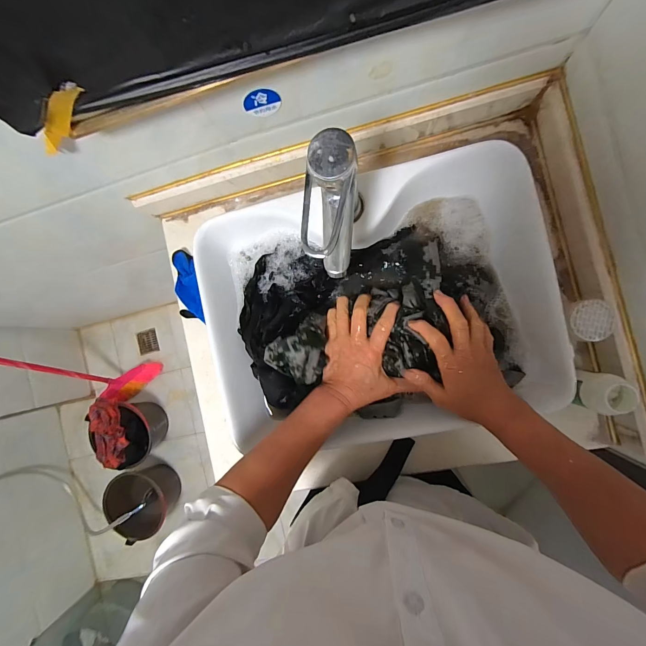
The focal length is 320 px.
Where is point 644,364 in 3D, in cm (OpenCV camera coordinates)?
(44.3, 5.8, 45.4)

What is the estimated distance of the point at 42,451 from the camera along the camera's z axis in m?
1.33

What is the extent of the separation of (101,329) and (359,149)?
1412 mm

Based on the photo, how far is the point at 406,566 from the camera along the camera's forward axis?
0.748ft

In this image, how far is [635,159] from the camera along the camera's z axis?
40.0 centimetres

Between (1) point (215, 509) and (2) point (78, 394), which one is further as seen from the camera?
(2) point (78, 394)

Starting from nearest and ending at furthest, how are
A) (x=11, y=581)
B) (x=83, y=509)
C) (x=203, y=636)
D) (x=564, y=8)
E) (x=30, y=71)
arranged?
(x=203, y=636) → (x=30, y=71) → (x=564, y=8) → (x=11, y=581) → (x=83, y=509)

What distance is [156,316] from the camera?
144.6cm

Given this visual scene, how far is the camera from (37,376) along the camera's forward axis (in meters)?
1.26

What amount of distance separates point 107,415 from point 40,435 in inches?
15.02

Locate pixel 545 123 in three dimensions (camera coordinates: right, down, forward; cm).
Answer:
(34.4, -30.7, 52.1)

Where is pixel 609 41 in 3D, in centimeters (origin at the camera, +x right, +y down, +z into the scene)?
(32.9, -32.4, 39.3)

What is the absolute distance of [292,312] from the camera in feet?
1.65

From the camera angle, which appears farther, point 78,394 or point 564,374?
point 78,394

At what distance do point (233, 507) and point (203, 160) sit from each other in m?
0.51

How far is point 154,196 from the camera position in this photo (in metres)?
0.58

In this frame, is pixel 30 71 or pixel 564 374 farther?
pixel 564 374

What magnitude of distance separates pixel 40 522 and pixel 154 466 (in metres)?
0.47

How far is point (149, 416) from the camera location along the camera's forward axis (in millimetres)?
1413

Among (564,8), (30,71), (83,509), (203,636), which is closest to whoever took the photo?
(203,636)

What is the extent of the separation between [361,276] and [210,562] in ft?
1.37

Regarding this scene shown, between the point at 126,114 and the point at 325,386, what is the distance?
1.302 feet

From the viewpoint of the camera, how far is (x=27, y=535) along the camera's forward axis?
1.23 meters
